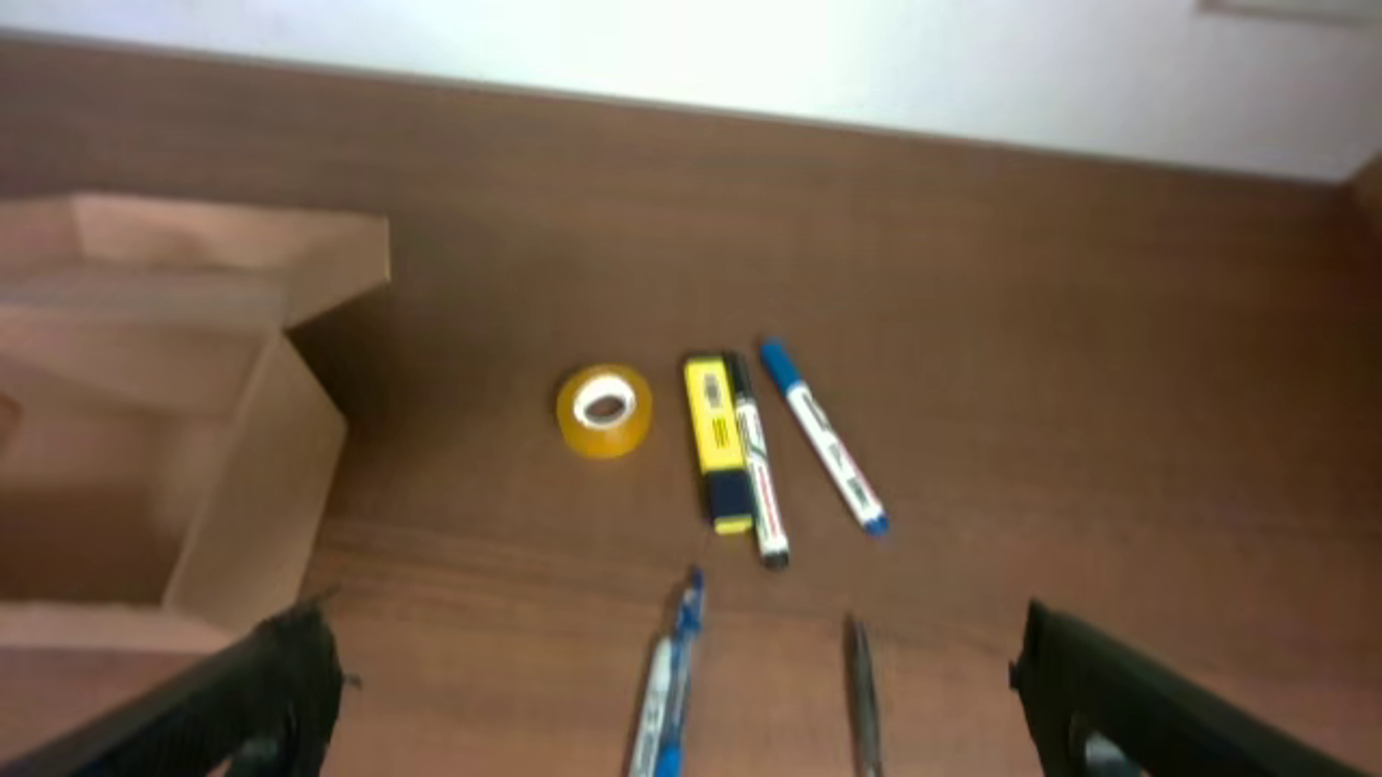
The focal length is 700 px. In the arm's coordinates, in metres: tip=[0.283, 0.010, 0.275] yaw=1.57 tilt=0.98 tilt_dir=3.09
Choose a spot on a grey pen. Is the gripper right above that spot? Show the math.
Grey pen: at (856, 639)
Going straight down, the gripper lands at: (636, 765)
Offset right in the image ≈ 0.115 m
Offset up in the image ≈ 0.062 m
Image right, in the arm's axes = (cos(yaw), sin(yaw)) = (cos(1.57), sin(1.57)) = (0.001, 1.000)
Image up, in the arm's axes = (-sin(yaw), cos(yaw)) = (-1.000, 0.001)
Move = offset right × image right + offset up × image up = 0.115 × (0.001, 1.000) + 0.062 × (-1.000, 0.001) = (-0.062, 0.115) m
New position = tip + move = (0.283, 0.010) + (-0.062, 0.115) = (0.221, 0.125) m
Distance to move = √((-0.062)² + 0.115²) = 0.131 m
Lined up (within 0.02 m)? 0.131 ≥ 0.02, so no
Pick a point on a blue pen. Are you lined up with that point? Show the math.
Blue pen: at (860, 499)
Going straight down, the gripper lands at: (636, 765)
Offset right in the image ≈ 0.123 m
Offset up in the image ≈ 0.138 m
Image right, in the arm's axes = (cos(yaw), sin(yaw)) = (cos(1.57), sin(1.57)) = (0.001, 1.000)
Image up, in the arm's axes = (-sin(yaw), cos(yaw)) = (-1.000, 0.001)
Move = offset right × image right + offset up × image up = 0.123 × (0.001, 1.000) + 0.138 × (-1.000, 0.001) = (-0.138, 0.123) m
New position = tip + move = (0.283, 0.010) + (-0.138, 0.123) = (0.145, 0.133) m
Distance to move = √((-0.138)² + 0.123²) = 0.185 m
Lined up (within 0.02 m)? 0.185 ≥ 0.02, so no
